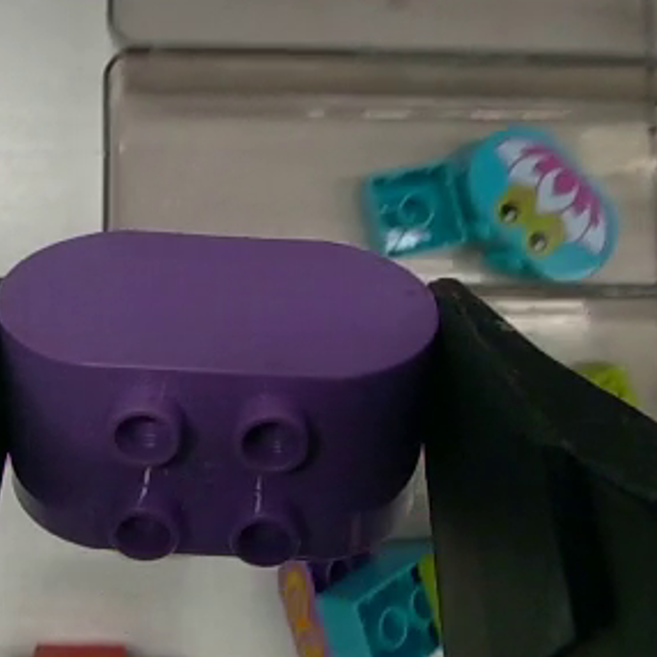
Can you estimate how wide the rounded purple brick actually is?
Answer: Roughly 54 mm.
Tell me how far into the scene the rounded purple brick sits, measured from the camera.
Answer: Roughly 114 mm.
